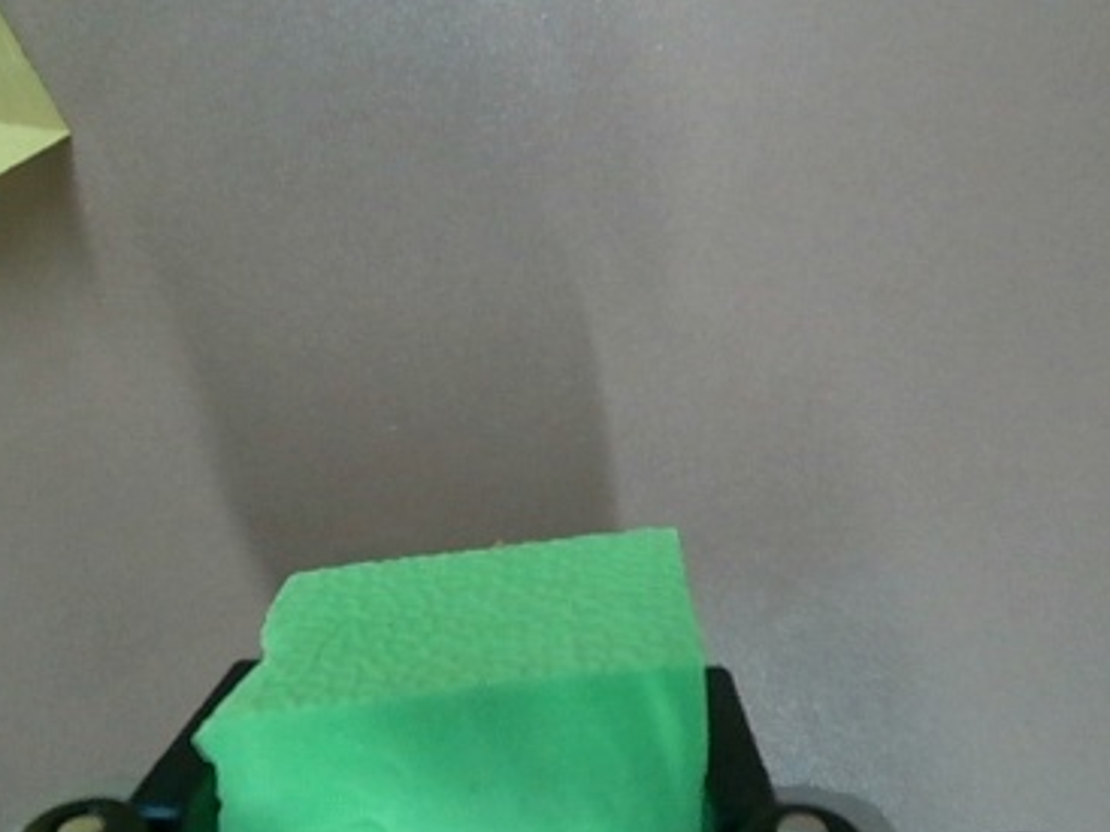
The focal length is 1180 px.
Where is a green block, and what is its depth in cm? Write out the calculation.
Location: (458, 754)
Edges: (221, 824), (702, 774)
Size in pixels = sqrt((702 - 221)**2 + (824 - 774)**2) = 484 px
Real size ~ 5.2 cm
Depth = focal length * real size / size in pixels = 1180 * 5.2 / 484 = 12.7 cm
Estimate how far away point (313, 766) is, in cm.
12.5
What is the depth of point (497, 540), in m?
0.23
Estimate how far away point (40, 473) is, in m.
0.22
